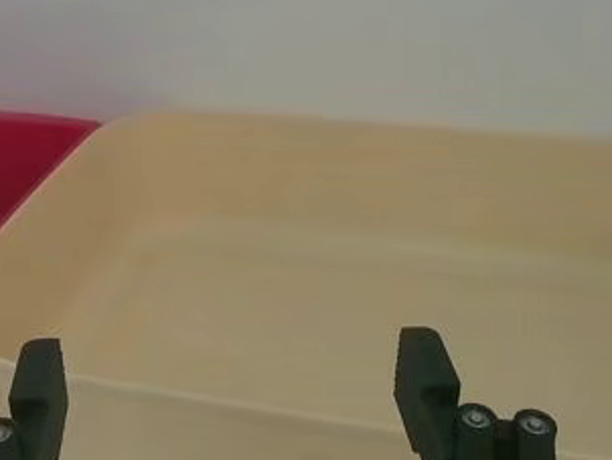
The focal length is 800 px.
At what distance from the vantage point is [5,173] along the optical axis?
1.571ft

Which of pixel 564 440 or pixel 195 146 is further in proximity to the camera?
pixel 195 146

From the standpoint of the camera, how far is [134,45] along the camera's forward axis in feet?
1.531

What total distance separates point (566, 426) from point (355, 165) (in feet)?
0.592

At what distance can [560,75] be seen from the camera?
1.496ft

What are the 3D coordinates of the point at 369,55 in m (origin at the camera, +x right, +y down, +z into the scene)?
(0.035, -0.099, 0.458)

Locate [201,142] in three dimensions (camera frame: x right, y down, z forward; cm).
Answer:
(-6.3, -5.3, 47.7)

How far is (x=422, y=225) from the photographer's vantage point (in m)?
0.488

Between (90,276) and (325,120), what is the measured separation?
161mm

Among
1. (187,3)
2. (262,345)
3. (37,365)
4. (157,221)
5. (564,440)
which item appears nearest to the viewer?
(37,365)

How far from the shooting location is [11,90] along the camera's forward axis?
48.6 cm

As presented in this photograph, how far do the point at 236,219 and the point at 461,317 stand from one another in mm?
145

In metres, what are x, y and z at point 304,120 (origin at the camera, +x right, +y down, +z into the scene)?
(-0.001, -0.064, 0.468)

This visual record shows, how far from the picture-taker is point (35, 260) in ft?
1.185

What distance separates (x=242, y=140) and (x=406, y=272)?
0.122 meters

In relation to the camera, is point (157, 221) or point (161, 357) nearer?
point (161, 357)

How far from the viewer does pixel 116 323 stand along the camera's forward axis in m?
0.413

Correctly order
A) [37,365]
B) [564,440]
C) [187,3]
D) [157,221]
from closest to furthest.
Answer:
[37,365], [564,440], [187,3], [157,221]

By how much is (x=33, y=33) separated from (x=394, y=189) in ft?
0.779

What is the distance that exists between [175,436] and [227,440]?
18 millimetres

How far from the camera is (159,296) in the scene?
0.435 metres

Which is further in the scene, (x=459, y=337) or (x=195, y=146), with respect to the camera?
(x=195, y=146)

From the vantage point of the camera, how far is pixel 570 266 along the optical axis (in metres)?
0.484
